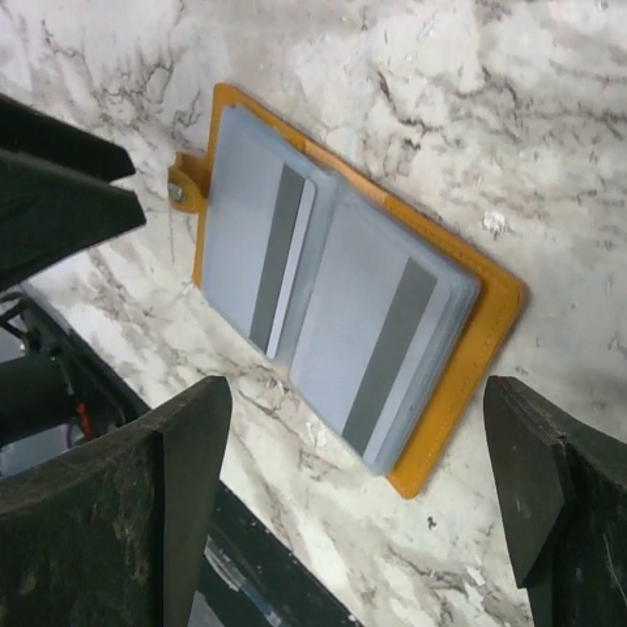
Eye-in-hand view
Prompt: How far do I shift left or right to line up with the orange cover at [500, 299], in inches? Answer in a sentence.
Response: The arm's lateral step to align the jaws with the orange cover at [500, 299] is 1.7 in to the right.

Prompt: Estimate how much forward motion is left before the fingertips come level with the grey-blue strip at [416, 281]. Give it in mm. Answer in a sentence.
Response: The fingertips would draw even with the grey-blue strip at [416, 281] after a forward move of 45 mm.

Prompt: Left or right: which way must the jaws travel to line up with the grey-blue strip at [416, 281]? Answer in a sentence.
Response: From the hand's current position, the grey-blue strip at [416, 281] is to the right.

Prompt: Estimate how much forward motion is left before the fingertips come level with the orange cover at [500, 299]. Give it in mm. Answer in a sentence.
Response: Along where the gripper points, the separation between its tips and the orange cover at [500, 299] is 32 mm.

